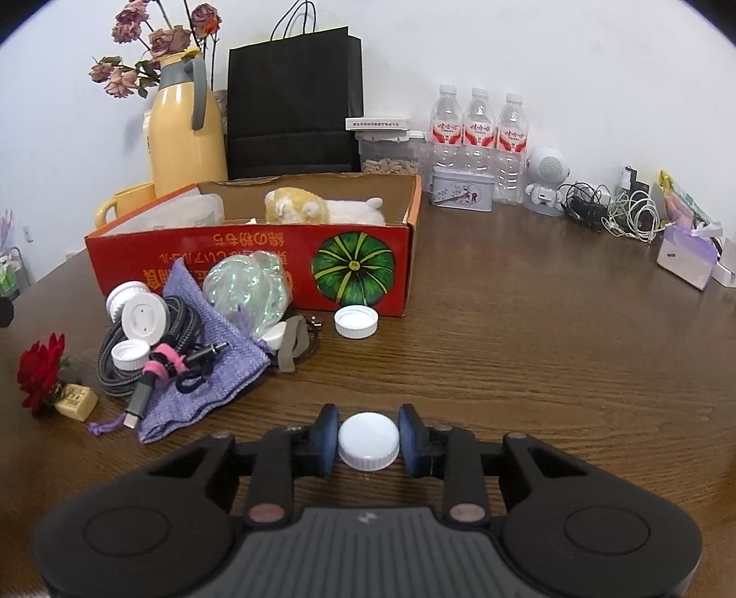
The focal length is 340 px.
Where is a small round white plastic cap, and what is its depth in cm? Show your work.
Position in the image: (368, 440)
Edges: (368, 411), (368, 472)
Size in pixels = 472 - 411 = 61 px
True size ≈ 2.3 cm
Depth = focal length * true size / size in pixels = 340 * 2.3 / 61 = 12.8 cm
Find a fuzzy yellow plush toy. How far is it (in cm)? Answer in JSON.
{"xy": [299, 207], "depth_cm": 28.3}
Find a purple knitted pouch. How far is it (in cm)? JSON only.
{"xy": [203, 382], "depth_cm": 17.2}
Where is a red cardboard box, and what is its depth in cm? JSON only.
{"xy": [299, 249], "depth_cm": 23.1}
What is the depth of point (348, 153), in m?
0.537
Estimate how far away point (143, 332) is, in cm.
21.2
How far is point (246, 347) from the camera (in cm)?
19.0
